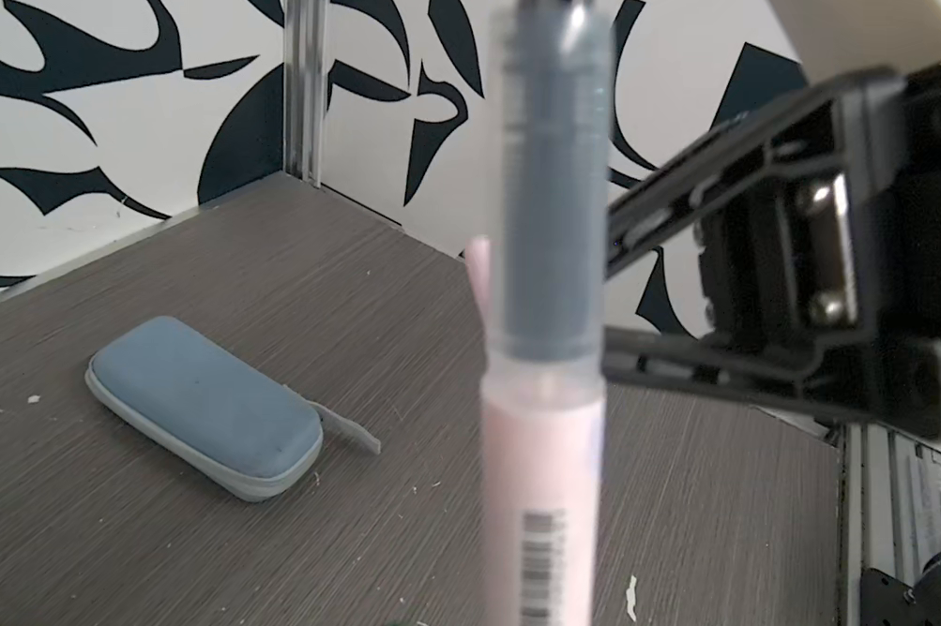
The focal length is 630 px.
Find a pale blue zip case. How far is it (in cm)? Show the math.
Position in the image: (199, 401)
Edges: (104, 348), (308, 467)
Size in pixels = √((308 − 104)² + (467 − 348)²) = 236 px
Actual size ≈ 17.5 cm
Depth = focal length × actual size / size in pixels = 630 × 17.5 / 236 = 46.7 cm
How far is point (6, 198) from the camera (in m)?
0.527
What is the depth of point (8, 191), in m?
0.527
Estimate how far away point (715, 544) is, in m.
0.515
